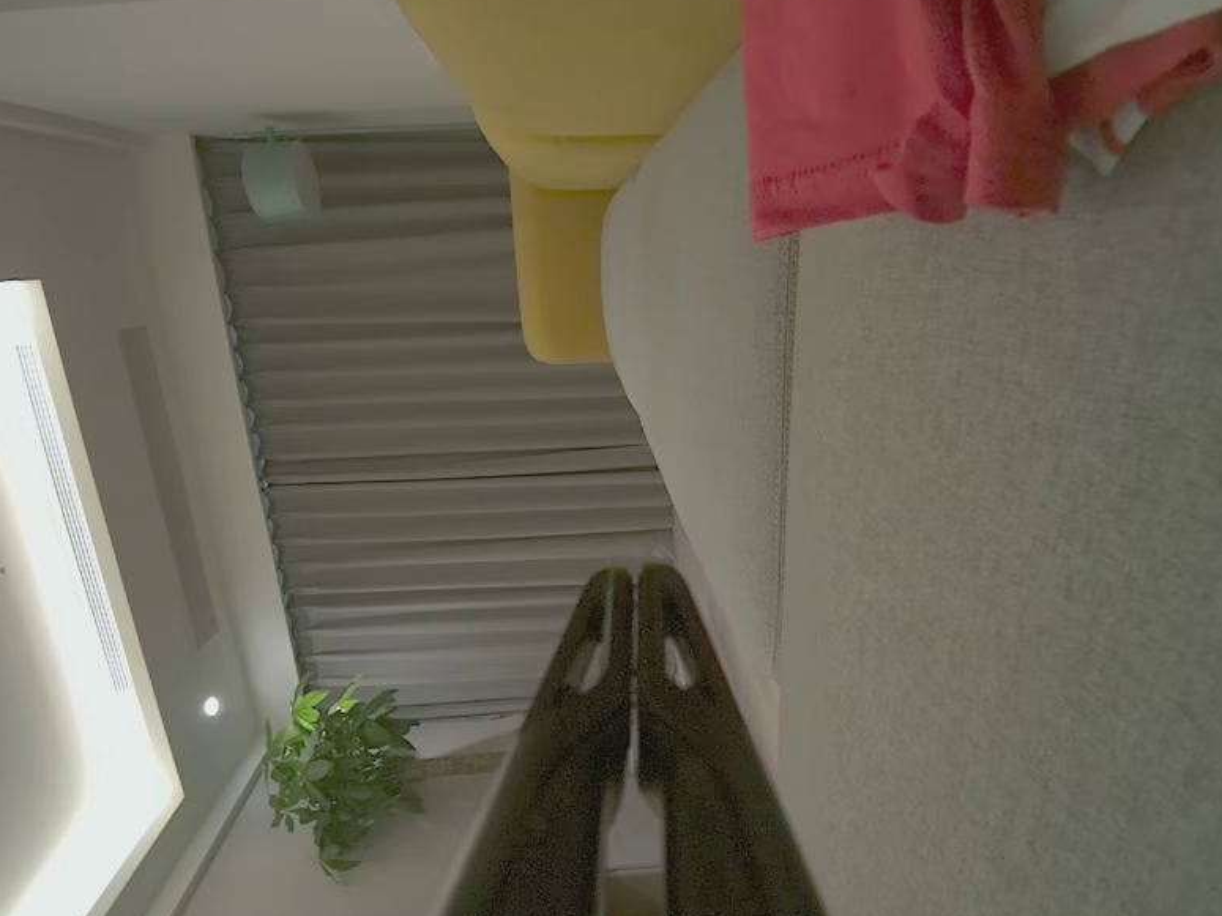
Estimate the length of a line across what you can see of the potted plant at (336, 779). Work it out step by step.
Physical size ≈ 56.0 cm
Edges: (270, 788), (403, 772)
Apparent size = √((403 − 270)² + (788 − 772)²) = 134 px
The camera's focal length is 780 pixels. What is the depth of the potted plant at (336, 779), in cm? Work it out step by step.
Distance from the camera = focal length × physical size / apparent size = 780 × 56.0 / 134 = 326.0 cm
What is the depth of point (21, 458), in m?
2.754
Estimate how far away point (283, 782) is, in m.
3.367
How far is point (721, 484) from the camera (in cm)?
69.7
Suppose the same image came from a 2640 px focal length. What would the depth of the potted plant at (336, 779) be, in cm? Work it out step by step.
Distance from the camera = focal length × physical size / apparent size = 2640 × 56.0 / 134 = 1103.3 cm
